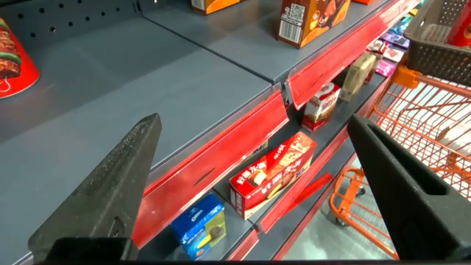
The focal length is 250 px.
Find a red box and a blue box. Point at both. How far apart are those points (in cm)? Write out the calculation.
Red box: at (262, 180), depth ≈ 55.2 cm
Blue box: at (199, 227), depth ≈ 45.8 cm
Difference across the image ≈ 14.6 cm
Depth difference = 55.2 − 45.8 = 9.4 cm
Distance = √(difference across the image² + depth difference²) = √(14.6² + 9.4²) = 17.4 cm
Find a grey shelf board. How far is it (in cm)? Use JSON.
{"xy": [234, 32], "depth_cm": 34.6}
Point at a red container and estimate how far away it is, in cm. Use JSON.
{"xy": [458, 34], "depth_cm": 50.9}
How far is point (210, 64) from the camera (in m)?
0.294
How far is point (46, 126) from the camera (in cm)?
22.7
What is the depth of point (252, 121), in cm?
24.7
